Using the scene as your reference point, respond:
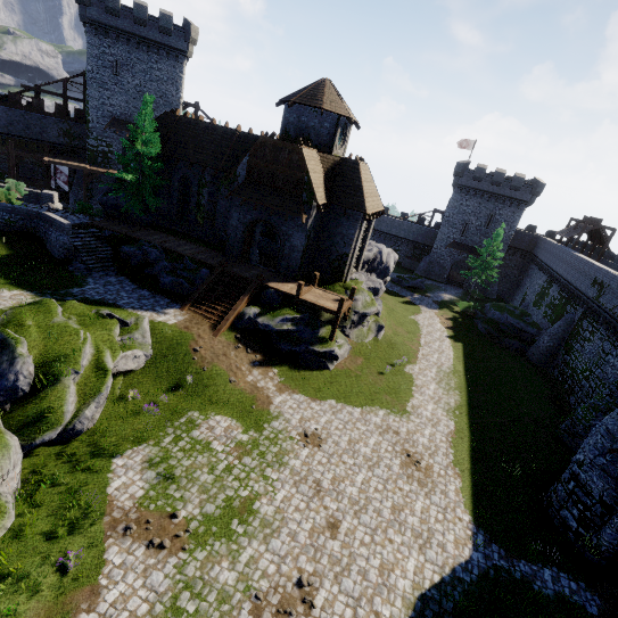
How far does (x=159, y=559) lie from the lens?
1171cm

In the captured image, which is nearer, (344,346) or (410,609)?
(410,609)

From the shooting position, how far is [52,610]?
391 inches

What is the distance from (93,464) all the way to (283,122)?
25.4m

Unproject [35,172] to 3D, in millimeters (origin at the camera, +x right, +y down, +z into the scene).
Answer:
(-32367, -16185, 43999)

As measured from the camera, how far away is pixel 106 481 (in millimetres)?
13707

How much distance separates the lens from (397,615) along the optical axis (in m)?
11.8

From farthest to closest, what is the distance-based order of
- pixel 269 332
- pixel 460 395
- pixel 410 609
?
1. pixel 460 395
2. pixel 269 332
3. pixel 410 609

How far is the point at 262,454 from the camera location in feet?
54.4

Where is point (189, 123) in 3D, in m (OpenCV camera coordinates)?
(-10.07, -15.66, 31.15)

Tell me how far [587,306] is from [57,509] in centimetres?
3841

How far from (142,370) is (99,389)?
3.42m

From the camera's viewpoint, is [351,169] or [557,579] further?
[351,169]

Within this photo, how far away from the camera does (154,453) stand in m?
15.3

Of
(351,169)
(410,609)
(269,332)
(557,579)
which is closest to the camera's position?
(410,609)

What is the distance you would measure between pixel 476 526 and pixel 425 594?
455 centimetres

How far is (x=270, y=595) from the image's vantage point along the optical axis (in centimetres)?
1145

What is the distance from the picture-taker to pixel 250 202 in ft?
87.1

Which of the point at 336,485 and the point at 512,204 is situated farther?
the point at 512,204

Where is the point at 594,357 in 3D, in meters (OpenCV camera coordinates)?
(21.76, 3.73, 27.29)

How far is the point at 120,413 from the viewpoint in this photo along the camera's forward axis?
16856 mm

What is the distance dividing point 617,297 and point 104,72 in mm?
53644

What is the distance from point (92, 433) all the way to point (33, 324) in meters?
5.89
